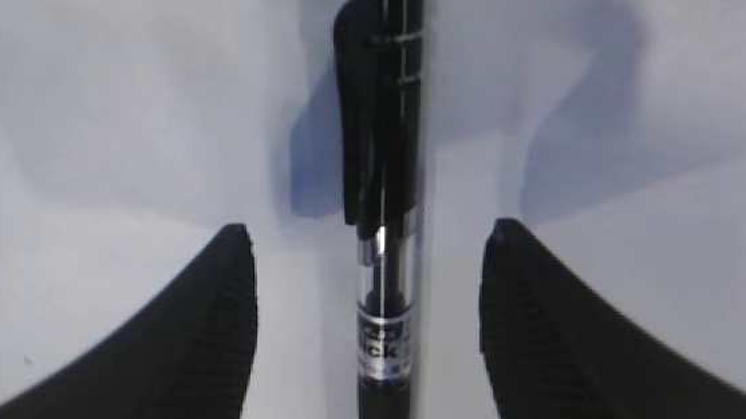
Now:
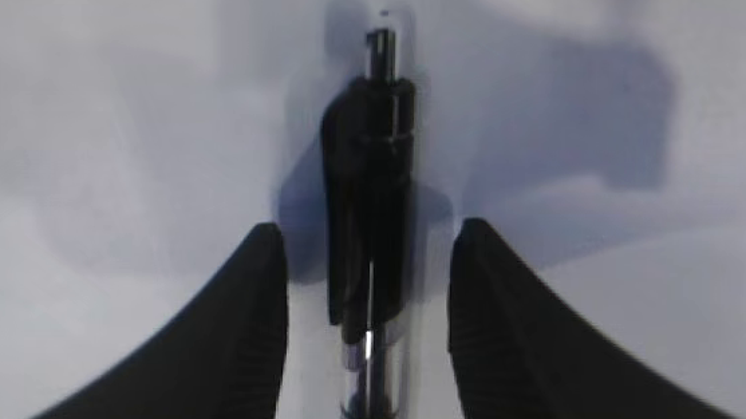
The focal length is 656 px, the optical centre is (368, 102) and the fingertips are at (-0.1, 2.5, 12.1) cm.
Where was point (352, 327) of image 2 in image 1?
[367, 225]
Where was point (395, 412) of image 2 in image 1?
[409, 305]
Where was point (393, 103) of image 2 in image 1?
[402, 4]
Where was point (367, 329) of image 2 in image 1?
[381, 226]
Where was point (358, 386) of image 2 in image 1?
[373, 280]
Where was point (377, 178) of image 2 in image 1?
[388, 77]
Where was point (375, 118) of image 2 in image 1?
[385, 20]
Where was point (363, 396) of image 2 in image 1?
[378, 290]
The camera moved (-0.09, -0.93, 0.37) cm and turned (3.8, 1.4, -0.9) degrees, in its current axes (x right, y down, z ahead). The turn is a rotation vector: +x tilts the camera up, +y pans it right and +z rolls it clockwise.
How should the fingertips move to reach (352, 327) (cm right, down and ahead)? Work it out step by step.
Match in image 1: (367, 225)
Lens distortion: small
Without the rotation = (367, 225) rotated by (-3.8, -1.4, 0.9) degrees = (349, 271)
Disparity in y = 271 - 327 = -56 px
Pixels from centre = 271 - 102 = 169 px
Depth = (focal length * move down - pixels from centre * move ahead) / disparity = (656 * (-0.93) - 169 * 0.37) / (-56) = (-610.08 - 62.53) / (-56) = -672.61 / (-56) = 12.0 cm
Right of the camera = (x - centre x) * depth / focal length = (352 - 368) * 12.0 / 656 = -0.3 cm
Down from the camera = (y - centre y) * depth / focal length = (327 - 102) * 12.0 / 656 = 4.1 cm
Offset = (right, down, depth) - fingertips = (-0.3, 4.1, 12.0) - (-0.1, 2.5, 12.1) = (-0.2, 1.6, -0.1) cm
Between the fingers? maybe
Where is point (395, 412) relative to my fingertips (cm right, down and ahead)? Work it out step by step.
Match in image 1: (409, 305)
Lens distortion: small
Without the rotation = (409, 305) rotated by (-3.8, -1.4, 0.9) degrees = (390, 354)
Disparity in y = 354 - 412 = -58 px
Pixels from centre = 354 - 102 = 252 px
Depth = (focal length * move down - pixels from centre * move ahead) / disparity = (656 * (-0.93) - 252 * 0.37) / (-58) = (-610.08 - 93.24) / (-58) = -703.32 / (-58) = 12.1 cm
Right of the camera = (x - centre x) * depth / focal length = (395 - 368) * 12.1 / 656 = 0.5 cm
Down from the camera = (y - centre y) * depth / focal length = (412 - 102) * 12.1 / 656 = 5.7 cm
Offset = (right, down, depth) - fingertips = (0.5, 5.7, 12.1) - (-0.1, 2.5, 12.1) = (0.6, 3.2, 0.0) cm
Between the fingers? no
